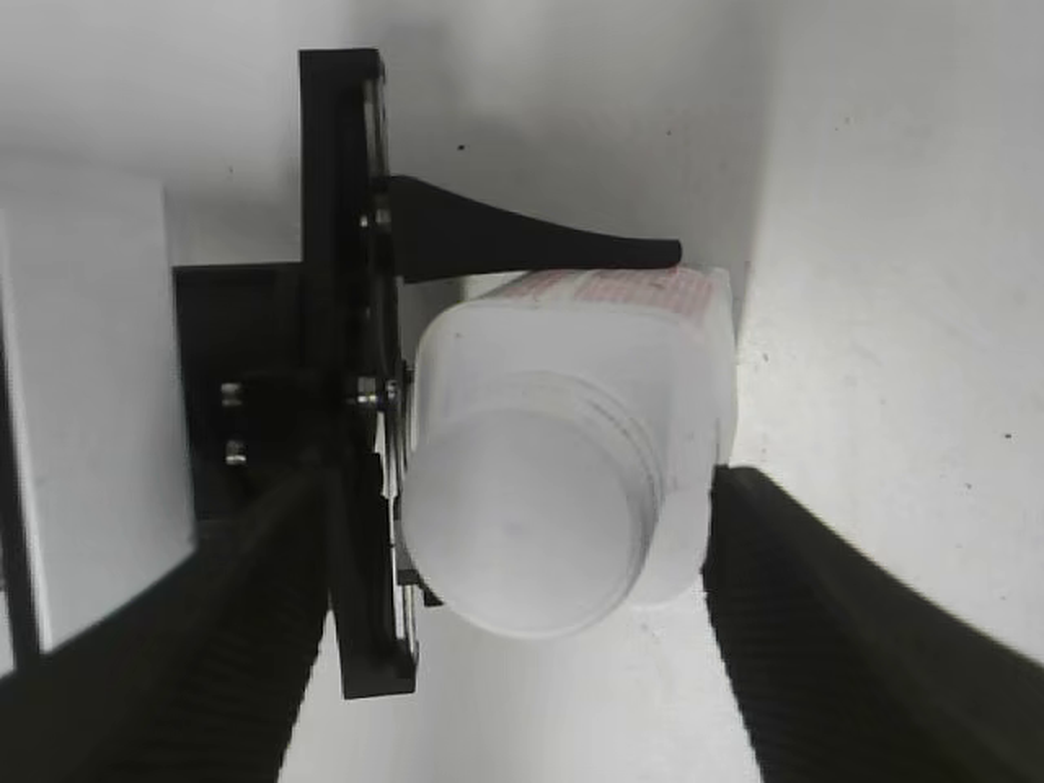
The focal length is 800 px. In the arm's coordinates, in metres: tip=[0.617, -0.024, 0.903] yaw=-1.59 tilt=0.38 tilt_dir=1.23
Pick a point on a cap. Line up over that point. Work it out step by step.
Cap: pixel (524, 522)
Spot straight below the gripper: (518, 528)
Error right in the picture ≈ 0.004 m
Error up in the picture ≈ 0.006 m
Picture right, in the arm's axes = (cos(yaw), sin(yaw)) = (cos(-1.59), sin(-1.59)) = (-0.019, -1.000)
Picture up, in the arm's axes = (-sin(yaw), cos(yaw)) = (1.000, -0.019)
Move = error right · picture right + error up · picture up = 0.004 · (-0.019, -1.000) + 0.006 · (1.000, -0.019) = (0.006, -0.004) m
New position = tip + move = (0.617, -0.024) + (0.006, -0.004) = (0.623, -0.028) m
Length of the move = √(0.006² + (-0.004)²) = 0.007 m
Lined up before the move (within 0.02 m)? 0.007 < 0.02, so yes
